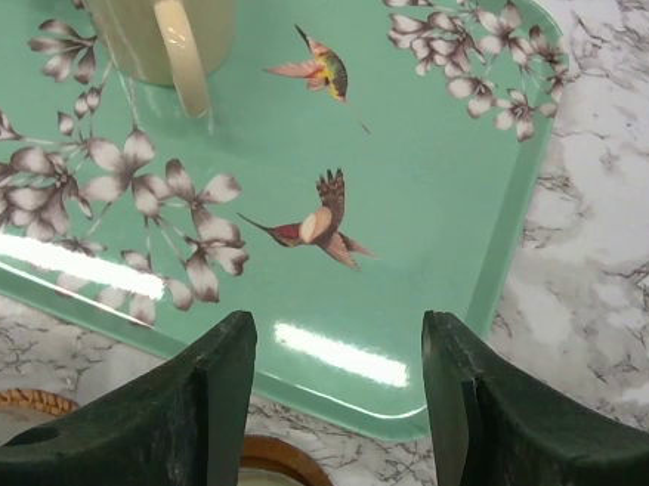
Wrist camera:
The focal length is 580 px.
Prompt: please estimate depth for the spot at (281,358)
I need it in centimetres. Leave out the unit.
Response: 32.8

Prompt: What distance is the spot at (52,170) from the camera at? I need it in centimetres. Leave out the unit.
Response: 33.3

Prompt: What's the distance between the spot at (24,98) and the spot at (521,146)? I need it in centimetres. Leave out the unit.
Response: 30.3

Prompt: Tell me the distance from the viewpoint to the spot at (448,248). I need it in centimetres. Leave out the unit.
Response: 35.7

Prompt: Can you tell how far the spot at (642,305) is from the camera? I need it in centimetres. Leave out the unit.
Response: 37.3

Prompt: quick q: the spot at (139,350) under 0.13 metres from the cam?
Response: no

